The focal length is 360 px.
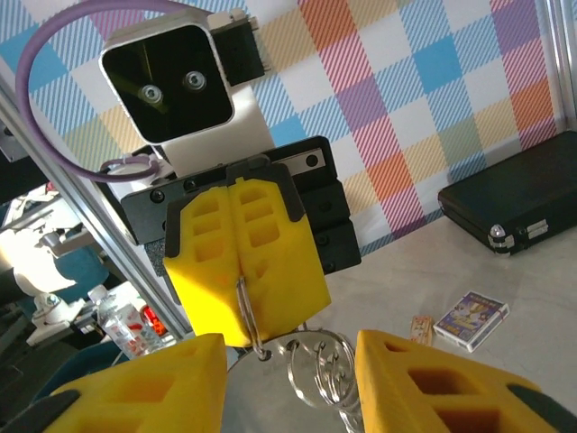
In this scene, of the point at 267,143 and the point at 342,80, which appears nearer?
the point at 267,143

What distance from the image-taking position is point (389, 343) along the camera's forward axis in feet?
0.268

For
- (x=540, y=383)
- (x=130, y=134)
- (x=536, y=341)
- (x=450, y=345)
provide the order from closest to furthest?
(x=540, y=383), (x=536, y=341), (x=450, y=345), (x=130, y=134)

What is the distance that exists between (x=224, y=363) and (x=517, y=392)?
6.4cm

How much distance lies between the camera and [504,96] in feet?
2.511

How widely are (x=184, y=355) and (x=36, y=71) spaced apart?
783 mm

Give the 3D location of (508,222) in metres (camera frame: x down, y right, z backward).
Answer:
(0.007, 0.360, -0.566)

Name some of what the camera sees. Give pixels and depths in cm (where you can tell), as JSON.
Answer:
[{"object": "keyring", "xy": [245, 311]}, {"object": "small card box", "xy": [471, 317], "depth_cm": 50.3}]

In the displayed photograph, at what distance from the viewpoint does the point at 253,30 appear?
0.141 m

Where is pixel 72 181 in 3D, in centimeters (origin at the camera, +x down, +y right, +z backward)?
(-7.3, -42.7, -70.9)

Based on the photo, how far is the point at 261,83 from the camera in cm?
69.7

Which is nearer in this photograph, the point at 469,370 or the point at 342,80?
the point at 469,370

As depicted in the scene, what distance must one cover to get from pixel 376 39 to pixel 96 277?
995mm

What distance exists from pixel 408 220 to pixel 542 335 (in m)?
0.417

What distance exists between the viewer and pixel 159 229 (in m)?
0.165

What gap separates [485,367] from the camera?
0.070 metres

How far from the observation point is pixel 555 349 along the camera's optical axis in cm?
43.0

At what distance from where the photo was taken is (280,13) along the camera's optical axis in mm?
660
